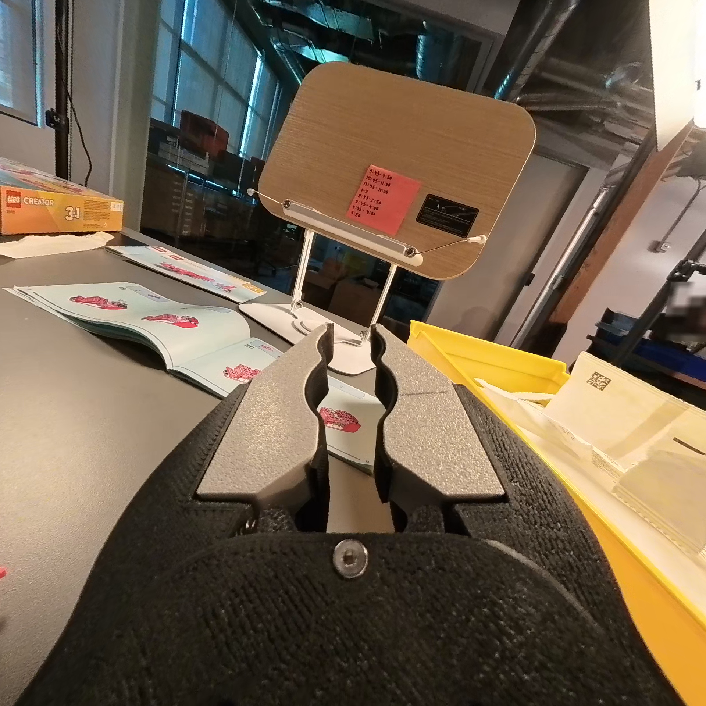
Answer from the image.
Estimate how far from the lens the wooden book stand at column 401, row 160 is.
15.8 inches

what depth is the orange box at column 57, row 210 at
17.7 inches

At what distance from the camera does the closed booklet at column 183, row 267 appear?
20.8 inches

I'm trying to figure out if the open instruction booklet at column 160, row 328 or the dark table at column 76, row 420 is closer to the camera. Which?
the dark table

